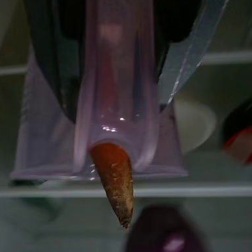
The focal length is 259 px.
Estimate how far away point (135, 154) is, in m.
0.076
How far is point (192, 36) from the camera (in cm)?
6.3
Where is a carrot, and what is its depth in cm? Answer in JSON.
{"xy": [113, 177], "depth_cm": 7.0}
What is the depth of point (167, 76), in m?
0.072
